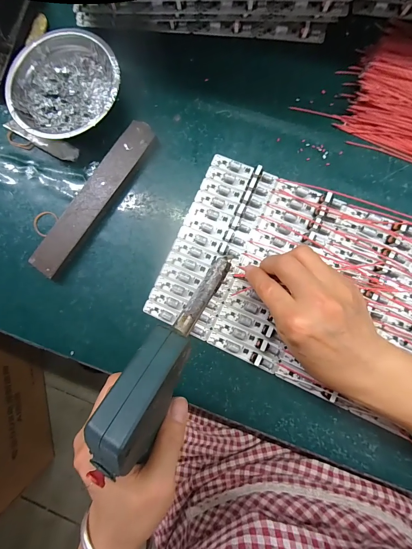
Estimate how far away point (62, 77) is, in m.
0.300
